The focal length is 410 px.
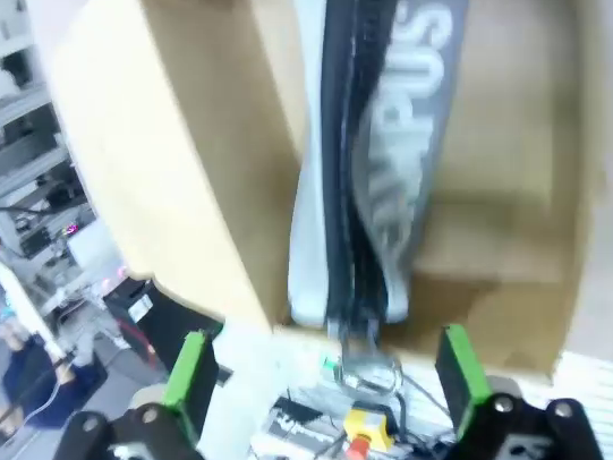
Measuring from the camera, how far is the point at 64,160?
5.757 feet

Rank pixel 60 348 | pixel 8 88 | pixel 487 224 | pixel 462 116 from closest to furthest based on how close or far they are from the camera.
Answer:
pixel 462 116 → pixel 487 224 → pixel 60 348 → pixel 8 88

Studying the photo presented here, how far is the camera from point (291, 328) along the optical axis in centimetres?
26.7

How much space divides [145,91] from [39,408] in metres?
2.522

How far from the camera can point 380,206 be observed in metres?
0.219

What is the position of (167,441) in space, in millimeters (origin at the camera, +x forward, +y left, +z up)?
(88, 34, -52)

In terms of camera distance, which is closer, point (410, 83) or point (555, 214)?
point (410, 83)

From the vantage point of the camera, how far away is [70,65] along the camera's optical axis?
0.845ft

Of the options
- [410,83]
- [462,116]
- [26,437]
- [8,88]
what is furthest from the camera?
[26,437]

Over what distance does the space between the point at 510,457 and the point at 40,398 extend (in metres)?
2.599

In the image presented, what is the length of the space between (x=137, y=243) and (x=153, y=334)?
1.676 meters

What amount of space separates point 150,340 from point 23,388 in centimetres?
98.1

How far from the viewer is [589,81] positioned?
6.47 inches

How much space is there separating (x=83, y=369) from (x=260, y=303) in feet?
8.036

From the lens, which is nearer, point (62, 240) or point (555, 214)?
point (555, 214)

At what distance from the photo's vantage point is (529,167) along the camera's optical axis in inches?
8.06

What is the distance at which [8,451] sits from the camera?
2393 millimetres

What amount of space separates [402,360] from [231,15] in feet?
0.728

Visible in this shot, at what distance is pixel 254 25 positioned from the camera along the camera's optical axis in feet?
0.749

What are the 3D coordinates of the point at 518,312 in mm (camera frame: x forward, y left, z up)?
(224, -129, -50)

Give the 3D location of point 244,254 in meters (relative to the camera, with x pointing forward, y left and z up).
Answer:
(0.246, 0.038, -0.015)

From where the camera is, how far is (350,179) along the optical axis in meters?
0.163

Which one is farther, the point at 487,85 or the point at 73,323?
the point at 73,323
